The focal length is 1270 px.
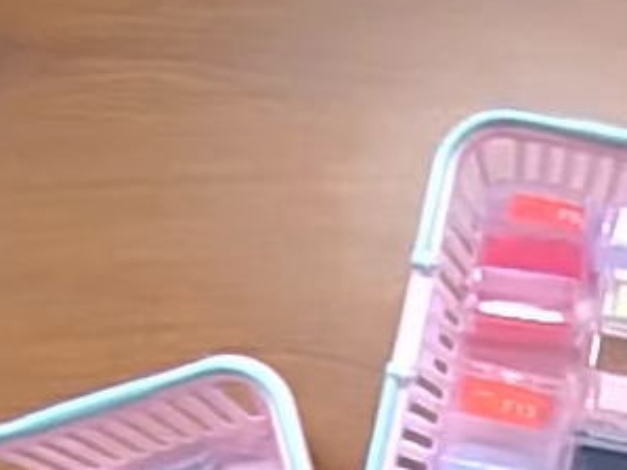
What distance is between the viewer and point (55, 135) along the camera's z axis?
56.5 centimetres

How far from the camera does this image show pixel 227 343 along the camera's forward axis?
546 millimetres

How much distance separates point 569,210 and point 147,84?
199mm

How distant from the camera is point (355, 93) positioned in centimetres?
54.9

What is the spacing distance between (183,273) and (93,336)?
0.046m

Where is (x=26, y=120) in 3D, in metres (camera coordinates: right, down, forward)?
(-0.121, -0.049, 0.564)

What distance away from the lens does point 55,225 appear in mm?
564

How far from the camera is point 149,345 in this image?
1.807 ft

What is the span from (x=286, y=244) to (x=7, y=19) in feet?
0.505

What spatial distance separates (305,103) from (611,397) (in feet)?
0.628

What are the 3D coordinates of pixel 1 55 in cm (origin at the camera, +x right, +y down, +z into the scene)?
(-13.2, -7.7, 56.6)

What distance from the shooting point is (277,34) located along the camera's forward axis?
0.559 meters

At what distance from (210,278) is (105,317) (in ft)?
0.155

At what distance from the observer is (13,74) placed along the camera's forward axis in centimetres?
56.6

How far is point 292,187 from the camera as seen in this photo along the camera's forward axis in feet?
1.815

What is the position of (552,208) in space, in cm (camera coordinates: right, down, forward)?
(9.0, -1.0, 47.3)

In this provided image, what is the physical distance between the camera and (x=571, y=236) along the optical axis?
1.548ft

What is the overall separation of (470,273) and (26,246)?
0.199 m
